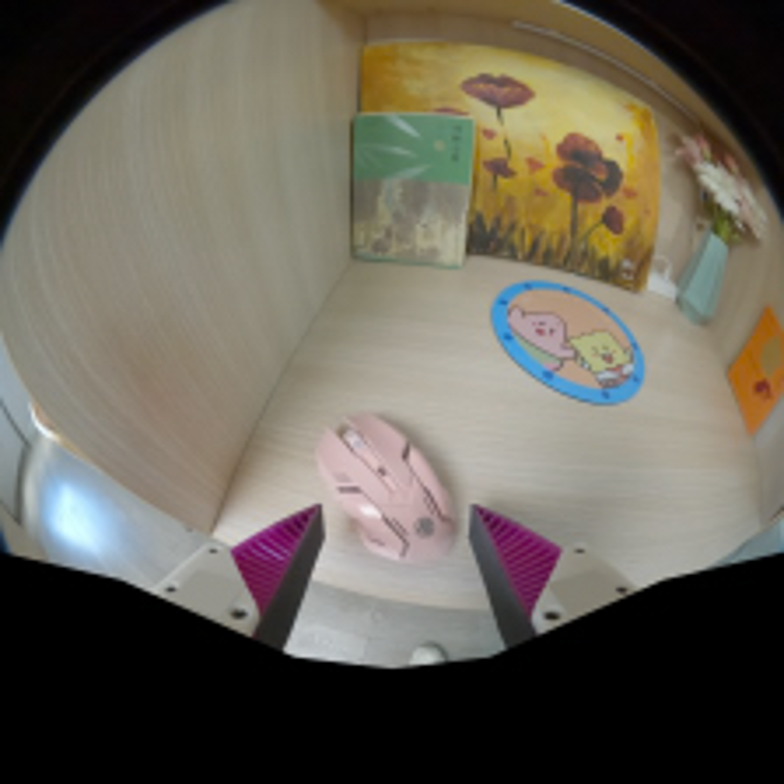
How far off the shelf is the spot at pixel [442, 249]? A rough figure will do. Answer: Relative to the shelf, the height of the spot at pixel [442, 249] is 3 cm.
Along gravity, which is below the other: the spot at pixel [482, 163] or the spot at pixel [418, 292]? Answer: Of the spot at pixel [482, 163] and the spot at pixel [418, 292], the spot at pixel [418, 292] is lower.
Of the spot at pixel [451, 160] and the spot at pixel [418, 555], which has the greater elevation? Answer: Of the spot at pixel [451, 160] and the spot at pixel [418, 555], the spot at pixel [451, 160] is higher.
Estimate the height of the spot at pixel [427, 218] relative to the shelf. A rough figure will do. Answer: The spot at pixel [427, 218] is 7 cm above the shelf.
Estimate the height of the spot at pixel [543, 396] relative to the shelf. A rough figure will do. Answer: The spot at pixel [543, 396] is 0 cm above the shelf.
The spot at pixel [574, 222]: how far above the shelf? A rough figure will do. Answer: The spot at pixel [574, 222] is 9 cm above the shelf.
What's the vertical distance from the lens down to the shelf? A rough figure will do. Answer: The camera is 22 cm above the shelf.
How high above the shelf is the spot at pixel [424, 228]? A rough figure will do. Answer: Measured up from the shelf, the spot at pixel [424, 228] is at 6 cm.
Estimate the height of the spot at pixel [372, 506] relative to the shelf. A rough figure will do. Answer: Relative to the shelf, the height of the spot at pixel [372, 506] is 4 cm.
